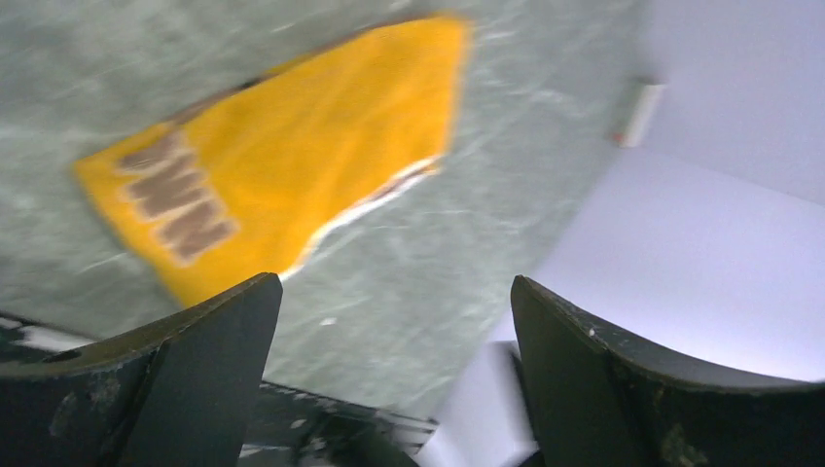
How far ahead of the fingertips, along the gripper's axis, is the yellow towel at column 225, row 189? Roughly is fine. ~9 cm
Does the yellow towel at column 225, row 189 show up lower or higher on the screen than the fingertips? Higher
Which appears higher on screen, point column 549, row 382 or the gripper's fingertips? The gripper's fingertips
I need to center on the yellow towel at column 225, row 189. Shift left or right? Left
